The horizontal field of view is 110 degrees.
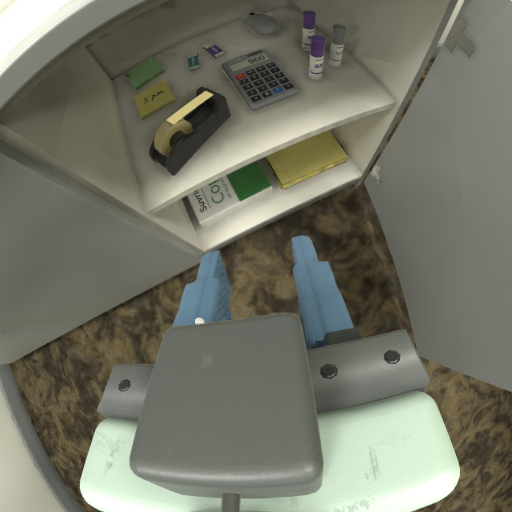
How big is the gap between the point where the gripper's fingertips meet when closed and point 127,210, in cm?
28.5

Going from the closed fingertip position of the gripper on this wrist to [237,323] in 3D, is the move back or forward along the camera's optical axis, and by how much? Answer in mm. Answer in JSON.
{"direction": "back", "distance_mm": 103}

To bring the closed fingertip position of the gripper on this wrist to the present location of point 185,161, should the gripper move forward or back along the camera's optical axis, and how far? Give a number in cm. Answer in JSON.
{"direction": "forward", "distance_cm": 25.2}

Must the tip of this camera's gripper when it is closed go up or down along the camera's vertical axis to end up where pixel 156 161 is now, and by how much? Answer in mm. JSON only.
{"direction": "up", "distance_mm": 162}

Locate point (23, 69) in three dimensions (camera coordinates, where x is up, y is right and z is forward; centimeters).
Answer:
(11.3, -14.0, 8.7)

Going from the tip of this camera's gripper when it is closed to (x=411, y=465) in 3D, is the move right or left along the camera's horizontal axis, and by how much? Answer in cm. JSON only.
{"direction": "right", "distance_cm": 3.0}

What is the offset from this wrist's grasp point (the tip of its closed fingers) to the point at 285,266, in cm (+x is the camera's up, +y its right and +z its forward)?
(-2.6, 8.4, 61.4)

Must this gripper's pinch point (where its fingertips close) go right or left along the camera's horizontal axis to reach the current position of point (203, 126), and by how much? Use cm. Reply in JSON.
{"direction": "left", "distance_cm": 8.6}

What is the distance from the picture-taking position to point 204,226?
2.317 feet

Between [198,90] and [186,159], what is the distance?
123 millimetres

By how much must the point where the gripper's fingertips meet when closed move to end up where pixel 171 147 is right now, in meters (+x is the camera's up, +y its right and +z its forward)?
(0.175, -0.135, 0.223)

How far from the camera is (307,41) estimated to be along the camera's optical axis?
411 mm

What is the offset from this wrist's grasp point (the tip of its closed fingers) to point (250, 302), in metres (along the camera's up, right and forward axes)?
(-0.131, -0.018, 0.608)

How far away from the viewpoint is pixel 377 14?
0.28 meters

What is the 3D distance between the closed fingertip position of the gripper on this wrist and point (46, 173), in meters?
0.23

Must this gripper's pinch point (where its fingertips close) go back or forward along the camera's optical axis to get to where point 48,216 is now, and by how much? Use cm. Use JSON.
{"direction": "forward", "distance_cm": 8.1}

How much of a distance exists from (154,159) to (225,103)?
0.15 metres

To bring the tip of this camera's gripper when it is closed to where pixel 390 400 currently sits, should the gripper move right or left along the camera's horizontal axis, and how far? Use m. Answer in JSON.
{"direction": "right", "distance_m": 0.030}

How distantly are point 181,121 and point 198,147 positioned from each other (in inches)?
2.35

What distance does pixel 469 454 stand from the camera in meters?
0.57
